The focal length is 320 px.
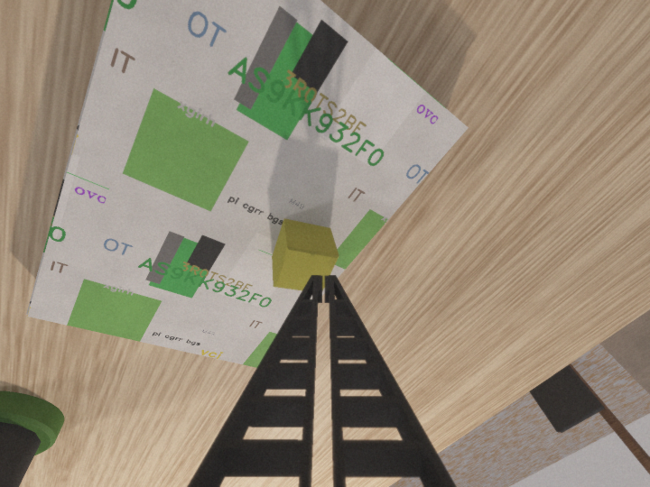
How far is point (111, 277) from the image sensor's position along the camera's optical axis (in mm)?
195

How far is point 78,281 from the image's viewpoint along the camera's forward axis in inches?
7.62

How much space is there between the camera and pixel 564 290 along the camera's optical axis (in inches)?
12.48

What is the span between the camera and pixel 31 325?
0.781 feet

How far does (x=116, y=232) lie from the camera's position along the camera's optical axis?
17.8 centimetres

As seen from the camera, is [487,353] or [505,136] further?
[487,353]

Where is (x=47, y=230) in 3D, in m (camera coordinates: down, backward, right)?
(-0.008, -0.196, -0.168)

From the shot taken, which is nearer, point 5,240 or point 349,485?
point 5,240

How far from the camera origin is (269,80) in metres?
0.14

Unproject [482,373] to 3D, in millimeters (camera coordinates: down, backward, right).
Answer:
(158, -393, 191)

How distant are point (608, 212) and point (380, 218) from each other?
8.04 inches

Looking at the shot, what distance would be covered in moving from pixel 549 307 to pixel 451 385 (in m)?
0.15

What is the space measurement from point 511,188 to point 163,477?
1.729 feet

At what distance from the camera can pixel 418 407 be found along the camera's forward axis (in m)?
0.42

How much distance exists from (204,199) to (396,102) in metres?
0.11

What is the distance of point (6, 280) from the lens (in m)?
0.21

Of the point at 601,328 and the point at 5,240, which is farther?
the point at 601,328
